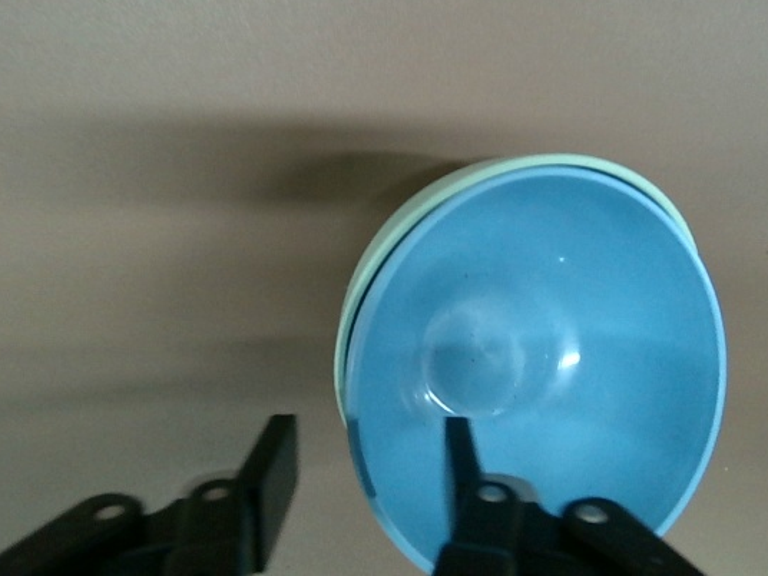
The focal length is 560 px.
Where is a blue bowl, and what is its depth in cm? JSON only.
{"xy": [540, 310], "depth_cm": 21.6}
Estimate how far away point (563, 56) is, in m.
0.210
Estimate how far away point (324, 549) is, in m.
0.265
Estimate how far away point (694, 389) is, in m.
0.190
